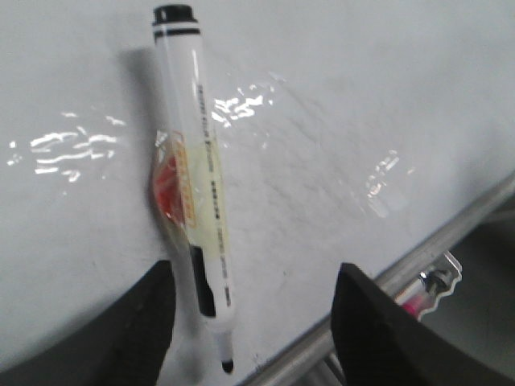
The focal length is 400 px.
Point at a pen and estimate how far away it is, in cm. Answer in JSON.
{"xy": [197, 161], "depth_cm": 13.9}
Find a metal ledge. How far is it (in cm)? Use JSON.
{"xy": [451, 233], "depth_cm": 32.2}
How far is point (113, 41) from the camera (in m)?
0.145
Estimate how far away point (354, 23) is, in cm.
23.0
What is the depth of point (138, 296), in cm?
8.9
